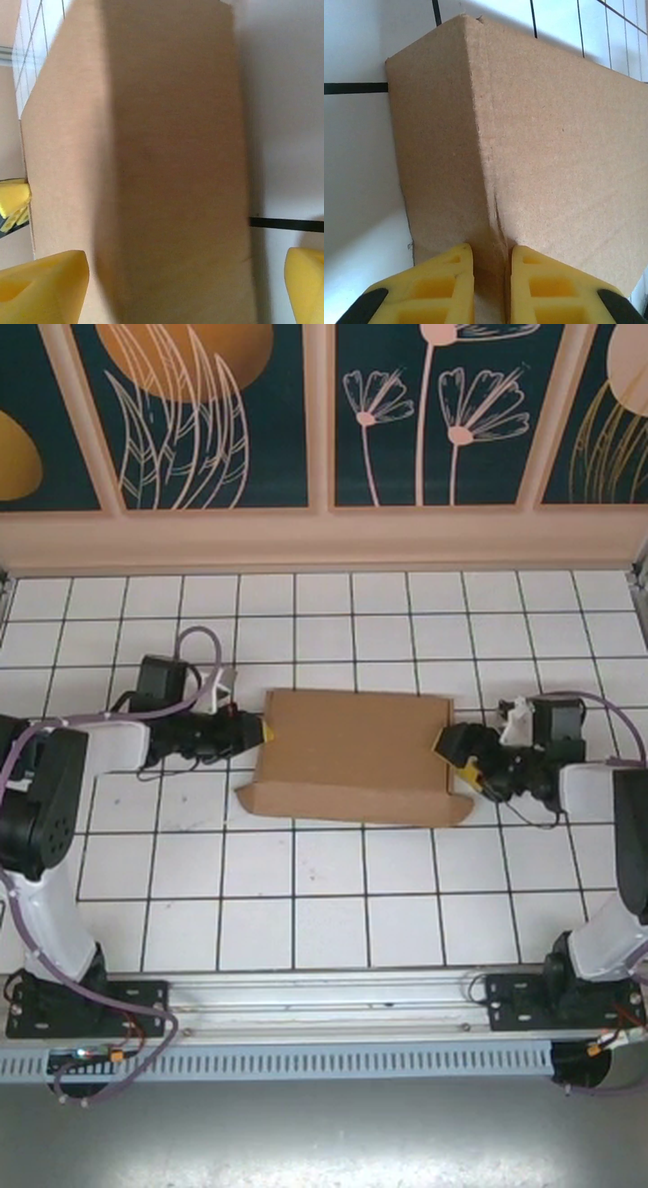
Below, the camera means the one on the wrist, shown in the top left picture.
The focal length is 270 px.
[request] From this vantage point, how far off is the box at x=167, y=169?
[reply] Approximately 0.085 m
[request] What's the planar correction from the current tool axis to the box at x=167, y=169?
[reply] Left 0.006 m, then up 0.033 m
